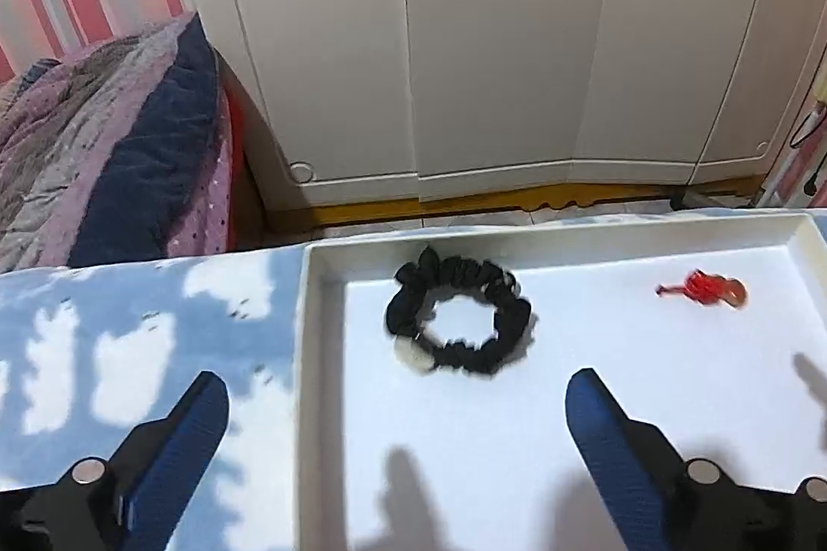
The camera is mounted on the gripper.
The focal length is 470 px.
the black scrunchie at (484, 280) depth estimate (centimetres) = 22.2
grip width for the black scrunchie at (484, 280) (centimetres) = 6.4
